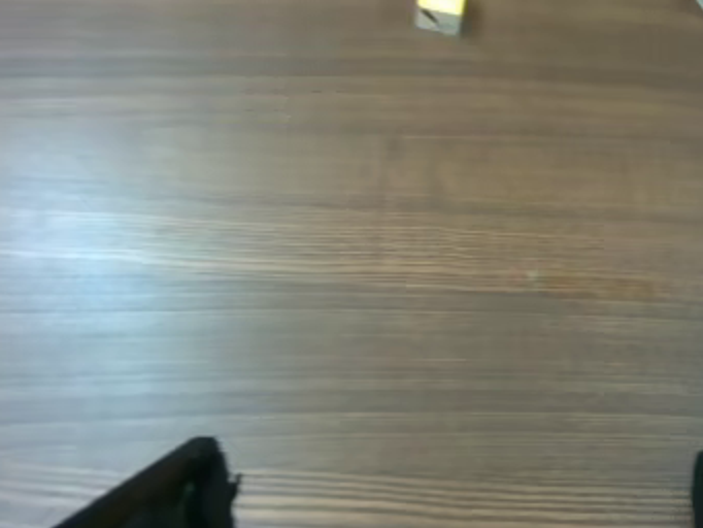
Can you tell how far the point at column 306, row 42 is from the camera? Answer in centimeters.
48.1

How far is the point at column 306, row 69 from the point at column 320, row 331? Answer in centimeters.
18.3

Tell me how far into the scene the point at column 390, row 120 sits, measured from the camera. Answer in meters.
0.467

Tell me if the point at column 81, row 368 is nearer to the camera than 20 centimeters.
No

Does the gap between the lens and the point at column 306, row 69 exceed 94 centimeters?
No

